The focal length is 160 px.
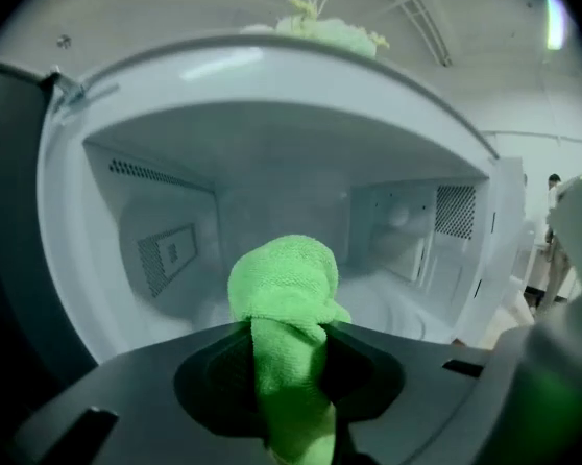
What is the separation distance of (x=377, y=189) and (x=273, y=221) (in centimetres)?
19.9

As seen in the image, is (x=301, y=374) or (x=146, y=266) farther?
(x=146, y=266)

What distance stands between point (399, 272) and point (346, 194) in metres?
0.190

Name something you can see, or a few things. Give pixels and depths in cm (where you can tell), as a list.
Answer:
- green cloth (289, 316): 6.7 cm
- glass turntable plate (410, 303)

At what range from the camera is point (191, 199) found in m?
0.198

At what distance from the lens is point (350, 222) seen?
33.7 cm

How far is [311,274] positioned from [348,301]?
194 millimetres

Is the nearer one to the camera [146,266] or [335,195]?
[146,266]

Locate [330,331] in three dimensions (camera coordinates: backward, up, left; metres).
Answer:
(-0.070, -0.050, -0.020)

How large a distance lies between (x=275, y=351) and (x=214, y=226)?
0.249 metres

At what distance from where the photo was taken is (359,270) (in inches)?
12.21

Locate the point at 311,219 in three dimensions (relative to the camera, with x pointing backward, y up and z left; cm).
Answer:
(-32.2, 2.7, -4.2)

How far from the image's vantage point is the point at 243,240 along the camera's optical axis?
0.976 feet

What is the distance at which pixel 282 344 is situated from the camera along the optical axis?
2.53 inches

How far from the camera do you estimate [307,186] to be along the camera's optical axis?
30.3 centimetres

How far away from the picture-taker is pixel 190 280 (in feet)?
0.616

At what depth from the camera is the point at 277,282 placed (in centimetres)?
7.7

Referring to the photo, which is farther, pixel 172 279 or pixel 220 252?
pixel 220 252
